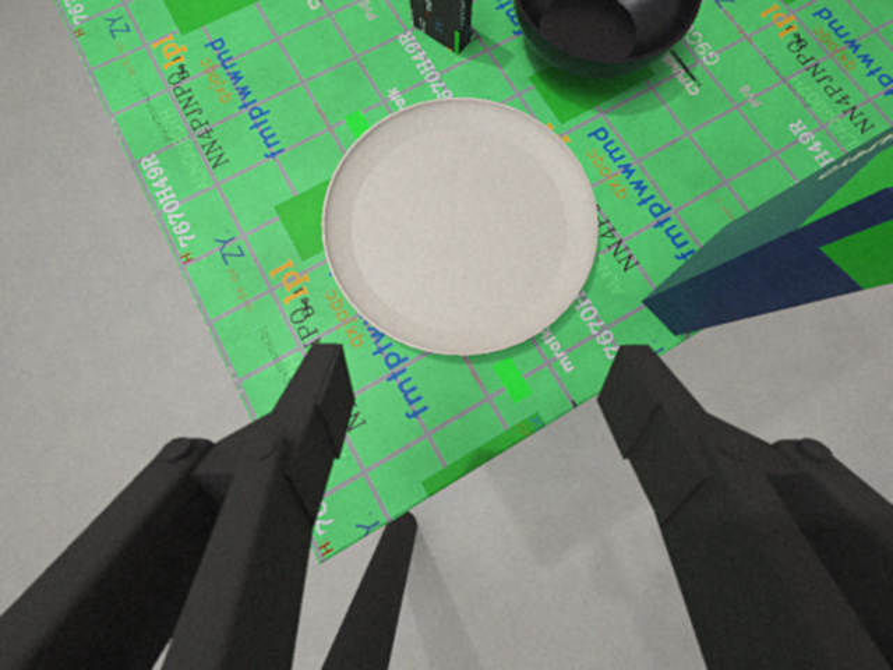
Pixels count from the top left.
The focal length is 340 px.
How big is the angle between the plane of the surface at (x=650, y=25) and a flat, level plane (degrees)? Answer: 36
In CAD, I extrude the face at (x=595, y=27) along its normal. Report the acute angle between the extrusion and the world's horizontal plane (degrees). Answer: 90
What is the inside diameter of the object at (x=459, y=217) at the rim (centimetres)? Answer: 15.7
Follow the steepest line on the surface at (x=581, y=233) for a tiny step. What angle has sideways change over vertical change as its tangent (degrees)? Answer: 63
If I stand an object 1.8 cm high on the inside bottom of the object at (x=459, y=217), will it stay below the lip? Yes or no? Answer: No.
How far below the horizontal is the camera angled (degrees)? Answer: 81
